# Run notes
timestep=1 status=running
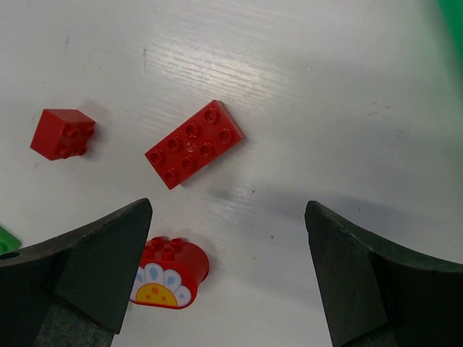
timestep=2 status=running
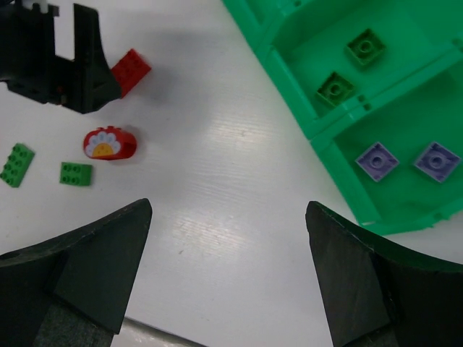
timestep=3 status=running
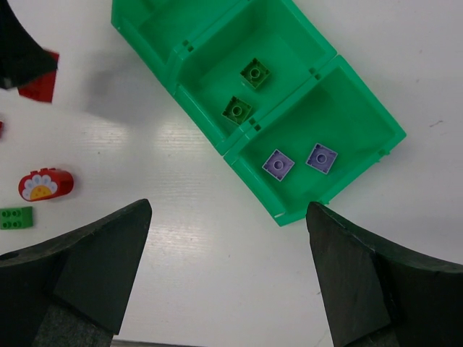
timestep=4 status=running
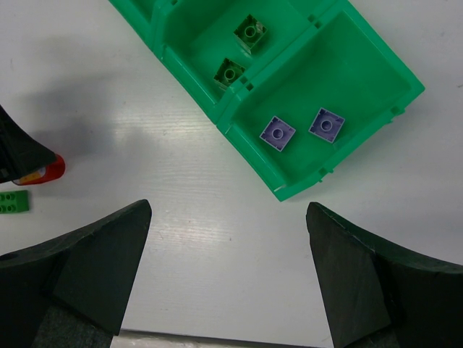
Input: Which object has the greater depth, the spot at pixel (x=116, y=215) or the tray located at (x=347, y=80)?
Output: tray located at (x=347, y=80)
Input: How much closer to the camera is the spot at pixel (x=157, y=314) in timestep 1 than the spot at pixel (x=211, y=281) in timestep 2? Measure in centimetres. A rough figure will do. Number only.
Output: 12
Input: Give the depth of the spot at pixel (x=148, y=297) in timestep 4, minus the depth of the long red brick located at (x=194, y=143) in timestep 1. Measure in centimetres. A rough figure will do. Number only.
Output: 21
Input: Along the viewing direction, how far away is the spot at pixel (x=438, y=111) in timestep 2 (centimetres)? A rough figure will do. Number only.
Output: 30
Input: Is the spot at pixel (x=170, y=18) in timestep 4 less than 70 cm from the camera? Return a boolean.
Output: True
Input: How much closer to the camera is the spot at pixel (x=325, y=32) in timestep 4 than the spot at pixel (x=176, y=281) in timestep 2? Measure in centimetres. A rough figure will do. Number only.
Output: 9
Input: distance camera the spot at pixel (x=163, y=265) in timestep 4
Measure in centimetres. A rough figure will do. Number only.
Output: 39
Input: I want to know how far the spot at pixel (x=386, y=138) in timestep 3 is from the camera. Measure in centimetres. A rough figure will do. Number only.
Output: 32
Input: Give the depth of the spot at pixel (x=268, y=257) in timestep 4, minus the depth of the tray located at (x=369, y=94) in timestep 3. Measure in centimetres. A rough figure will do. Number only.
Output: 6
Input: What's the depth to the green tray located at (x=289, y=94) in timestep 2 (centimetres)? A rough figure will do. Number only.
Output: 31
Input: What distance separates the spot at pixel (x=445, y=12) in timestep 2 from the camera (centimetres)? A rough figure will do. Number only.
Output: 27
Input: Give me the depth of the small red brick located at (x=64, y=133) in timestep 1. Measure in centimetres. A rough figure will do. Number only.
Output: 19
